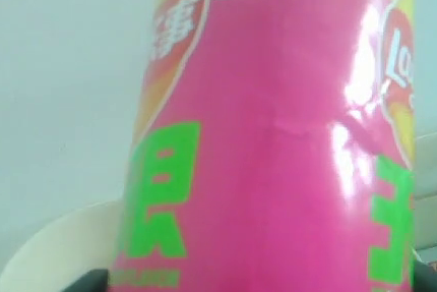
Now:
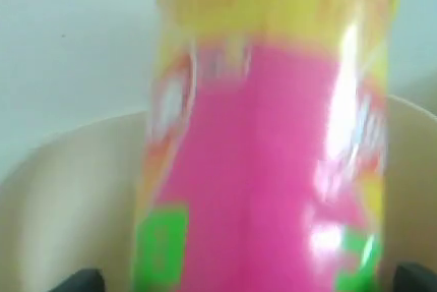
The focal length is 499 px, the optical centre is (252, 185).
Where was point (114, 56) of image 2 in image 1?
[98, 163]
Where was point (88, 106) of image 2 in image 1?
[78, 198]
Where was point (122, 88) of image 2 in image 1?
[104, 184]
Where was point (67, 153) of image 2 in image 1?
[61, 233]
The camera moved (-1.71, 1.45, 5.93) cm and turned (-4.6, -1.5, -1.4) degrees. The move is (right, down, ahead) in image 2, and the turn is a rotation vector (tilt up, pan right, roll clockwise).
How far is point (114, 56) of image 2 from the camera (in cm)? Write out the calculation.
Match in image 1: (98, 163)
Lens distortion: small
With the camera's turn undone = (98, 163) rotated by (4.6, 1.5, 1.4) degrees = (112, 119)
Shift in y = 119 - 56 = 63 px
Pixels from centre = 119 - 185 = -66 px
Depth = (focal length * move down - pixels from centre * move ahead) / shift = (499 * 1.45 - (-66) * 5.93) / 63 = (723.55 - (-391.38)) / 63 = 1114.93 / 63 = 17.7 cm
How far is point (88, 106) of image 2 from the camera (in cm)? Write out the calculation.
Match in image 1: (78, 198)
Lens distortion: small
With the camera's turn undone = (78, 198) rotated by (4.6, 1.5, 1.4) degrees = (93, 154)
Shift in y = 154 - 106 = 48 px
Pixels from centre = 154 - 185 = -31 px
Depth = (focal length * move down - pixels from centre * move ahead) / shift = (499 * 1.45 - (-31) * 5.93) / 48 = (723.55 - (-183.83)) / 48 = 907.38 / 48 = 18.9 cm
